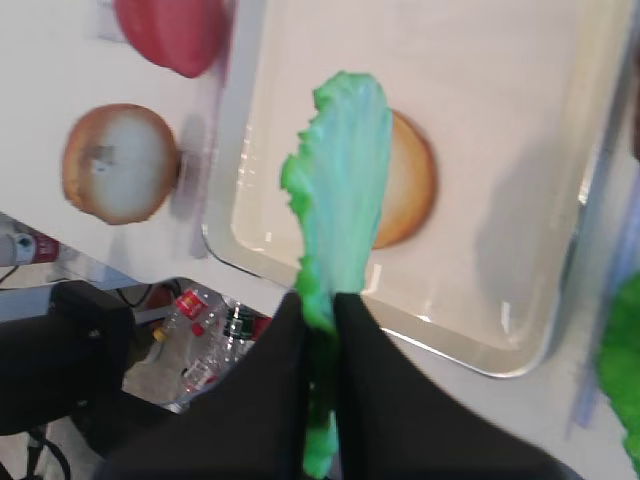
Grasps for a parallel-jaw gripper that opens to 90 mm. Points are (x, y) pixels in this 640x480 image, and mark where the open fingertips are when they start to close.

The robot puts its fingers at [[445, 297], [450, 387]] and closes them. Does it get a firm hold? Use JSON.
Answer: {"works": true}

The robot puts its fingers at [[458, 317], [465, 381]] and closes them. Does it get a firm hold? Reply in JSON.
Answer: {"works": true}

